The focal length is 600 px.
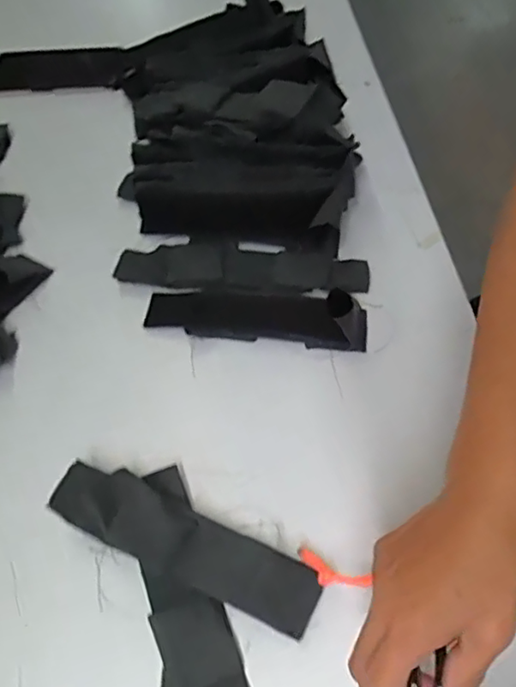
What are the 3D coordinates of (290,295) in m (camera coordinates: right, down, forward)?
(0.029, -0.044, 0.540)

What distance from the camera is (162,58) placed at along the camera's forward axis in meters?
0.687

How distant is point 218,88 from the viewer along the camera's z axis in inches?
24.13

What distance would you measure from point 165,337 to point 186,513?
0.593 ft

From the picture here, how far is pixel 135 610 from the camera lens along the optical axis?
1.372 ft

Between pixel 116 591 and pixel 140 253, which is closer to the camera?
pixel 116 591

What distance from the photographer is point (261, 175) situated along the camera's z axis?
1.783 ft

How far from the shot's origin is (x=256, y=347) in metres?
0.536

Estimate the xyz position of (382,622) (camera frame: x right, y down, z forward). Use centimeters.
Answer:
(6.2, 13.8, 29.5)

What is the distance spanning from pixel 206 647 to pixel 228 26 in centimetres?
66.5

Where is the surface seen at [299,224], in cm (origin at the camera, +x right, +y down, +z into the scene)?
(4.0, -11.4, 56.4)

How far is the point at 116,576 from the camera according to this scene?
0.435 meters

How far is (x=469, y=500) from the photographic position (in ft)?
0.998

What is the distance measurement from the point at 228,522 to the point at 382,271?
0.877 ft

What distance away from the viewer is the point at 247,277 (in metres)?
0.555

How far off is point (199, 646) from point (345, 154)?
416 millimetres

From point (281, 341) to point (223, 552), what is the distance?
0.618 ft

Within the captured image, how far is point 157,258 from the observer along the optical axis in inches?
23.40

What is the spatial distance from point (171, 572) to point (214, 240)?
313 millimetres

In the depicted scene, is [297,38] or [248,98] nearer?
[248,98]

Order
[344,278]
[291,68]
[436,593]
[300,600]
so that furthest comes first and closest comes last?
[291,68], [344,278], [300,600], [436,593]

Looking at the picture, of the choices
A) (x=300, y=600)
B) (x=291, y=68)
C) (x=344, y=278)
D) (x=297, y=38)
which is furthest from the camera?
(x=297, y=38)
